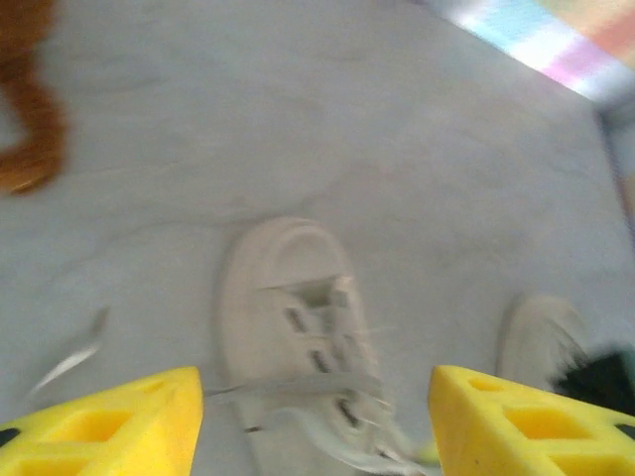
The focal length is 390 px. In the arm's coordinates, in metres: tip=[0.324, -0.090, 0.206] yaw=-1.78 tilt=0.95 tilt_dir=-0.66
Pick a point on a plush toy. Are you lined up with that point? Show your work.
Plush toy: pixel (30, 163)
Where the gripper would land if lowered straight down: (158, 389)
Offset right in the image ~ -0.091 m
Offset up in the image ~ 0.122 m
Image right, in the arm's axes = (cos(yaw), sin(yaw)) = (cos(-1.78), sin(-1.78)) = (-0.208, -0.978)
Image up, in the arm's axes = (-sin(yaw), cos(yaw)) = (0.978, -0.208)
Move = offset right * image right + offset up * image up = -0.091 * (-0.208, -0.978) + 0.122 * (0.978, -0.208) = (0.138, 0.064) m
Target = tip + move = (0.324, -0.090) + (0.138, 0.064) = (0.462, -0.026) m
Length of the move = sqrt(0.138**2 + 0.064**2) = 0.152 m
Lined up (within 0.02 m)? 0.152 >= 0.02, so no
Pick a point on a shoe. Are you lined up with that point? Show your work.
Shoe: pixel (543, 332)
Where the gripper would land if lowered straight down: (158, 389)
Offset right in the image ~ 0.359 m
Offset up in the image ~ 0.052 m
Image right, in the arm's axes = (cos(yaw), sin(yaw)) = (cos(-1.78), sin(-1.78)) = (-0.208, -0.978)
Image up, in the arm's axes = (-sin(yaw), cos(yaw)) = (0.978, -0.208)
Move = offset right * image right + offset up * image up = 0.359 * (-0.208, -0.978) + 0.052 * (0.978, -0.208) = (-0.024, -0.362) m
Target = tip + move = (0.324, -0.090) + (-0.024, -0.362) = (0.300, -0.452) m
Length of the move = sqrt((-0.024)**2 + (-0.362)**2) = 0.363 m
Lined up (within 0.02 m)? 0.363 >= 0.02, so no
